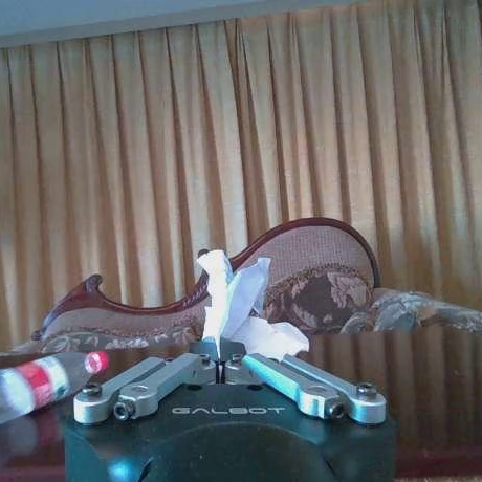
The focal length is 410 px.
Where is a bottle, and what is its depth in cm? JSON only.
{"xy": [20, 390], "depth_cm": 51.0}
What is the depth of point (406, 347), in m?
0.68
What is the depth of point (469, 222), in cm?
245.0
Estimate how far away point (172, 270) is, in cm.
254.9
